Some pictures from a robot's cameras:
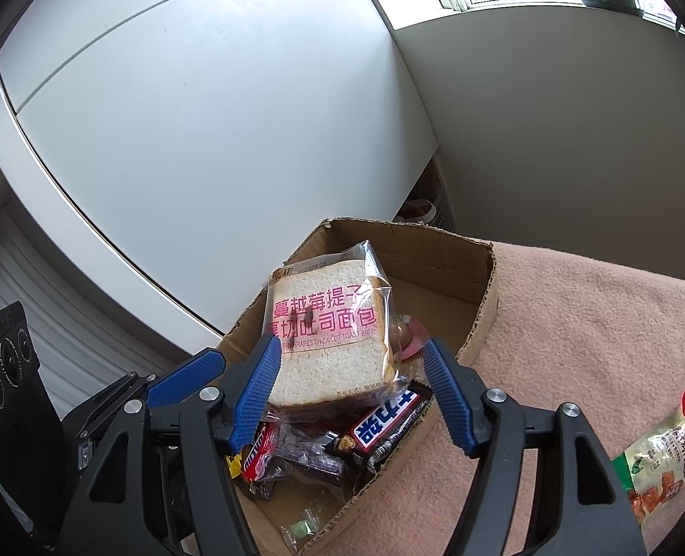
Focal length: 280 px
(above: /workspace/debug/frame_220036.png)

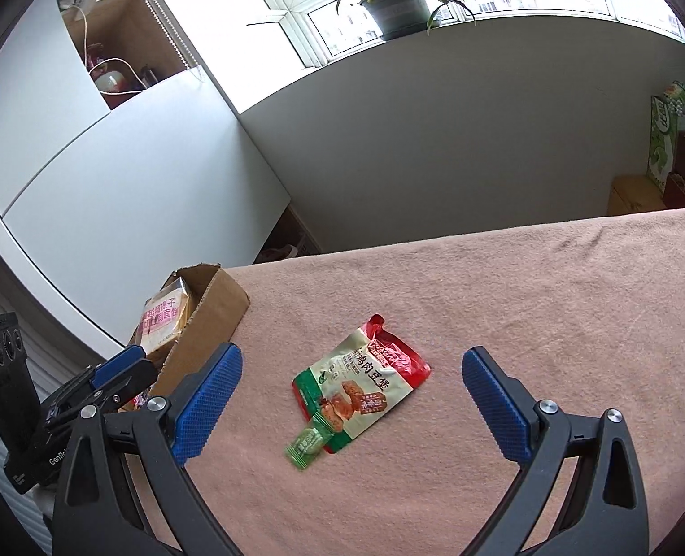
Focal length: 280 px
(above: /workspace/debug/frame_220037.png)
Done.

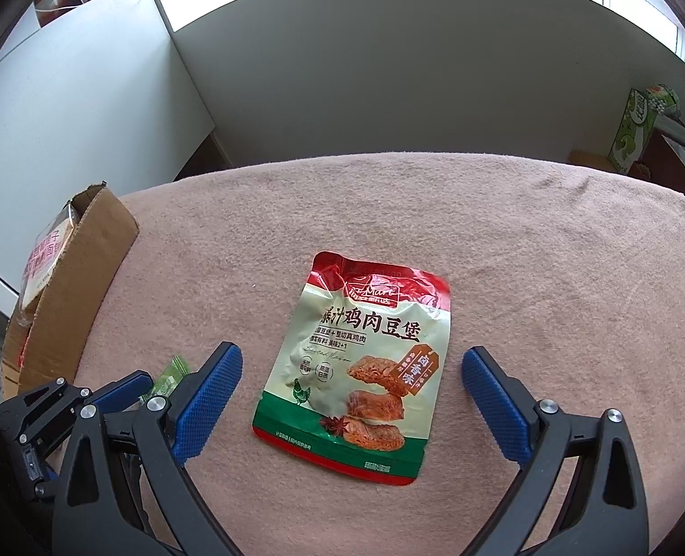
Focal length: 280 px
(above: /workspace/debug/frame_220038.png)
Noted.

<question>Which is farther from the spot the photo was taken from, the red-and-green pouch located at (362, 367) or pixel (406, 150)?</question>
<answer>Pixel (406, 150).</answer>
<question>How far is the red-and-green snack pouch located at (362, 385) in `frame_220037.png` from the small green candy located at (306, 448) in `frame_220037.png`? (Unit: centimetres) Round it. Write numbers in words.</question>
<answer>Seven centimetres.</answer>
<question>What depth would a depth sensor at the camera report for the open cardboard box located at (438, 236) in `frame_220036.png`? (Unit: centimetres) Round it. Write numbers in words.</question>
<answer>Nineteen centimetres.</answer>
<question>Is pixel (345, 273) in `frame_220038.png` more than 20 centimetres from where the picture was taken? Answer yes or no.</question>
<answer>No.</answer>
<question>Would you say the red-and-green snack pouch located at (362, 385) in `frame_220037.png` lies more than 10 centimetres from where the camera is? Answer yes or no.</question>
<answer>Yes.</answer>
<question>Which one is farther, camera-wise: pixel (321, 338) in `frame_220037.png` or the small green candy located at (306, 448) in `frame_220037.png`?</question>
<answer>Pixel (321, 338) in `frame_220037.png`.</answer>
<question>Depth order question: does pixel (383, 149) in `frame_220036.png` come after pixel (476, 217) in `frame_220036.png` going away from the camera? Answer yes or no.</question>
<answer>No.</answer>
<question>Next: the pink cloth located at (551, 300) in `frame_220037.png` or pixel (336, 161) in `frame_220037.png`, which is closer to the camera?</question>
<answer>The pink cloth located at (551, 300) in `frame_220037.png`.</answer>
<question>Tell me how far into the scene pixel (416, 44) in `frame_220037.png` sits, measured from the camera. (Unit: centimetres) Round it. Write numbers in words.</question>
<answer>Thirty-nine centimetres.</answer>
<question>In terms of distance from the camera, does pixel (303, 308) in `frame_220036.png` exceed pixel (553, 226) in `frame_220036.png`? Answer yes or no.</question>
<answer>No.</answer>
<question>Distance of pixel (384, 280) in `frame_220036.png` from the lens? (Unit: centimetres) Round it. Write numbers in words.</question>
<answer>Twenty centimetres.</answer>
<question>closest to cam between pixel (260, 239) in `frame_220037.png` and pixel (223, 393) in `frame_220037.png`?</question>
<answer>Pixel (223, 393) in `frame_220037.png`.</answer>
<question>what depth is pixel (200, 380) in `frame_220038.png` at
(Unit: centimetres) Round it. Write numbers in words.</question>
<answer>Eight centimetres.</answer>
